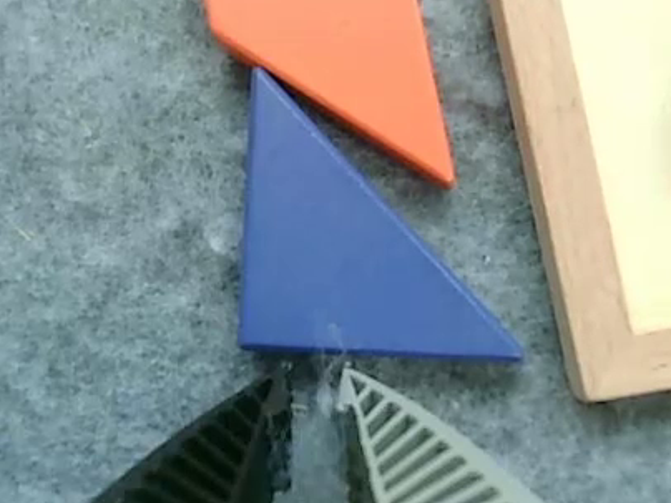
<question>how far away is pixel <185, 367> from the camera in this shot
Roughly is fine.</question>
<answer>about 13 centimetres</answer>
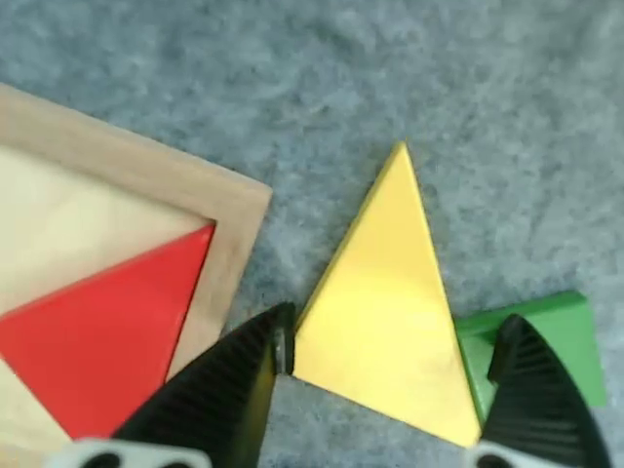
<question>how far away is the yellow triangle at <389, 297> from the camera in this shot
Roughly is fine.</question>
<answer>about 11 centimetres</answer>
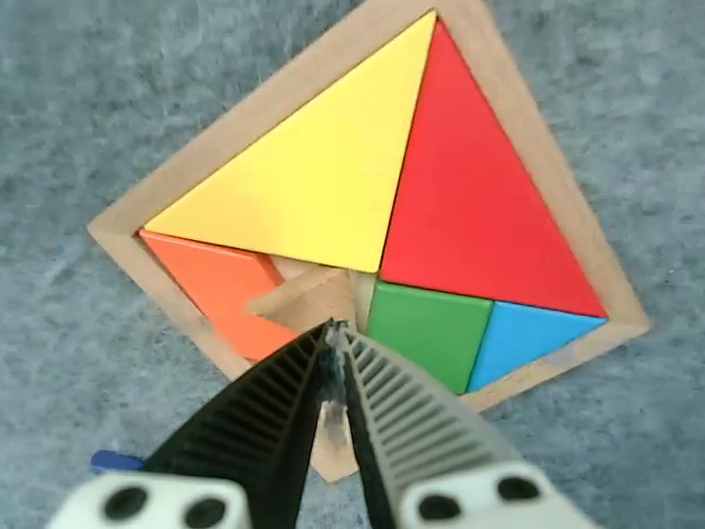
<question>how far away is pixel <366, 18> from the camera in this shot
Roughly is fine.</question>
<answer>about 12 centimetres</answer>
